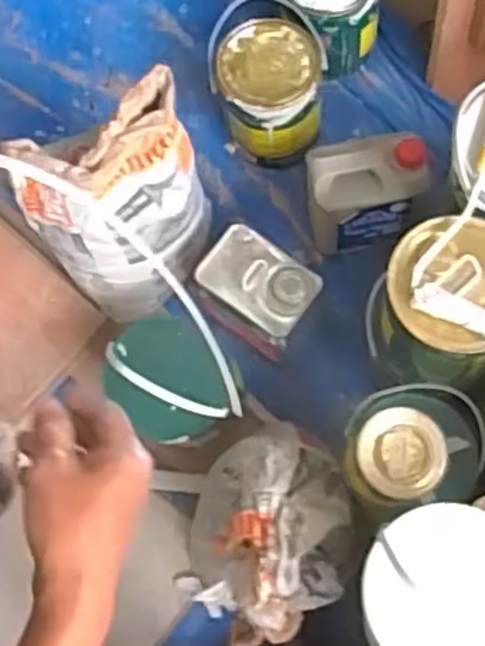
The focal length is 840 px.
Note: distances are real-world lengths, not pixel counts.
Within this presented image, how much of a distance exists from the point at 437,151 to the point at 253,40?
1.306ft

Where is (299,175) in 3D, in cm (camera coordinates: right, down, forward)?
(10.6, -27.4, 154.5)

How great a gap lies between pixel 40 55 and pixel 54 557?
1453 mm

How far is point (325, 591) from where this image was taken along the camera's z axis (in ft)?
3.623

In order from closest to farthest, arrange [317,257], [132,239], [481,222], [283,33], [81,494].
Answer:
[81,494]
[481,222]
[132,239]
[283,33]
[317,257]

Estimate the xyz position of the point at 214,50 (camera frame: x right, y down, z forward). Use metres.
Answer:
(-0.046, -0.448, 1.367)

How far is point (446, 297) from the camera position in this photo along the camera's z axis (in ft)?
3.114

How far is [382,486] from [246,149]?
79.4 centimetres

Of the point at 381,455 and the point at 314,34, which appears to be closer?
the point at 381,455

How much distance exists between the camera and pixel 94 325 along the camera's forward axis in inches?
59.60

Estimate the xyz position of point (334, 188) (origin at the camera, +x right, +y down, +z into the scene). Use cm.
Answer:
(14.1, -20.6, 126.9)

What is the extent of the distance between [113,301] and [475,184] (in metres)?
0.693

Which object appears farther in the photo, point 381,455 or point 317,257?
point 317,257

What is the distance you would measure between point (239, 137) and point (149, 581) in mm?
804

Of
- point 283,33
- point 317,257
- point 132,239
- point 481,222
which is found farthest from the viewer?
point 317,257

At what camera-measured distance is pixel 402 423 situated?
39.91 inches

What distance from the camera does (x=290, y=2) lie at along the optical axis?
4.629ft

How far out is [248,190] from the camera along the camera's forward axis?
156.7cm

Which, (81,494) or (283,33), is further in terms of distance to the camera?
(283,33)

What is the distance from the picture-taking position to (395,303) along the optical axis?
97.0 cm

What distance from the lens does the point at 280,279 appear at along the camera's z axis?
1.220 metres

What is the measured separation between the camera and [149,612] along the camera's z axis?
126.9 centimetres

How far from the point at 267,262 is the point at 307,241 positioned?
1.023 feet
